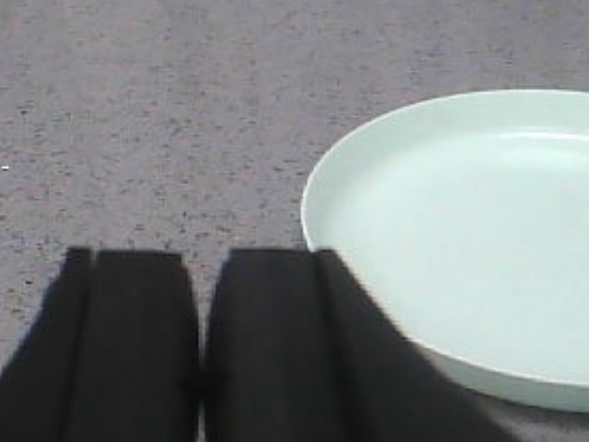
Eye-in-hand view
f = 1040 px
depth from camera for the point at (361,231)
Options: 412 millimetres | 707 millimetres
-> 412 millimetres
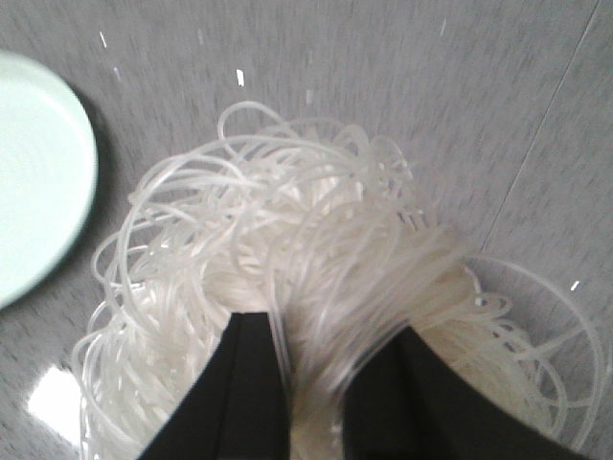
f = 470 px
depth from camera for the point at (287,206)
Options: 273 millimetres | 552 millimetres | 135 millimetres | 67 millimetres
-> 135 millimetres
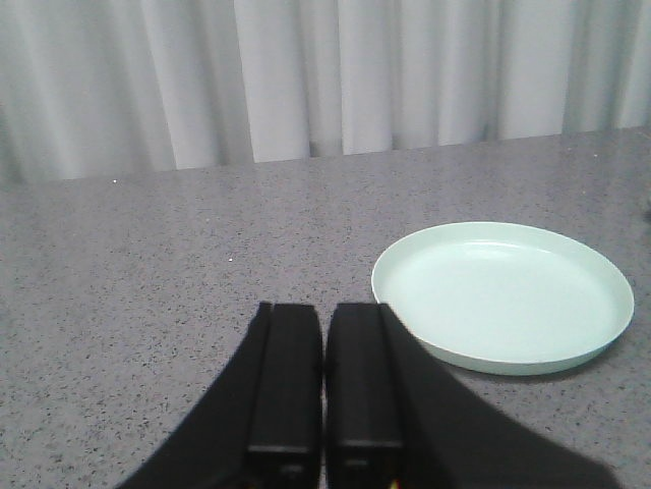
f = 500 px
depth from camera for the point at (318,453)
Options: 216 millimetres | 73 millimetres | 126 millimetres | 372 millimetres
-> 73 millimetres
